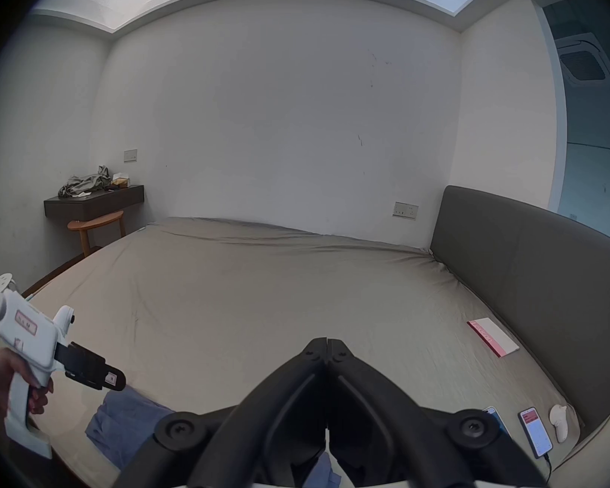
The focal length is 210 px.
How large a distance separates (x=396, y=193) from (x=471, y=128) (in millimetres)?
701

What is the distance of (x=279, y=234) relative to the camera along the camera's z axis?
4.285ft

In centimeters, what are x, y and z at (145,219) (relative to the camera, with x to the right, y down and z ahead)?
(-135.6, -22.0, 148.6)

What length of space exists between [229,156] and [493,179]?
5.204ft

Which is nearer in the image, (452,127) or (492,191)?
(492,191)

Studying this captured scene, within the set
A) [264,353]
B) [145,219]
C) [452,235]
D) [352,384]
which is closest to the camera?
[352,384]

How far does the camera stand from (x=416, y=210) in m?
1.32

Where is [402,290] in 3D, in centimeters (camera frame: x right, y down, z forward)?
(41.1, 19.5, 82.4)

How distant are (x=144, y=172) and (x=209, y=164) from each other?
646 millimetres

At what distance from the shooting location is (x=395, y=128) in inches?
45.57

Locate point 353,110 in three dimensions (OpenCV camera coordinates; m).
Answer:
(0.283, -0.838, 1.146)

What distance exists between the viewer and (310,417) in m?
0.07

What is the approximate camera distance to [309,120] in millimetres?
1190

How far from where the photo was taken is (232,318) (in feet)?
1.89

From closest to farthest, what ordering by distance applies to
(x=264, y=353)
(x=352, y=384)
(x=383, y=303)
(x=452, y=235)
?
(x=352, y=384), (x=264, y=353), (x=383, y=303), (x=452, y=235)

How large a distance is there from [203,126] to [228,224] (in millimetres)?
719

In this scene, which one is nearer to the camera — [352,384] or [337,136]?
[352,384]

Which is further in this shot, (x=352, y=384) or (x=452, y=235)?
(x=452, y=235)

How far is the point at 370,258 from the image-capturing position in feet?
3.70

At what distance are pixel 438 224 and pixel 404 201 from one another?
294 millimetres

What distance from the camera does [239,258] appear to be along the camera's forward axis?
3.099ft

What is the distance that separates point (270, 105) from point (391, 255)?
120.7cm

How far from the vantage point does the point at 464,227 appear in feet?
3.23
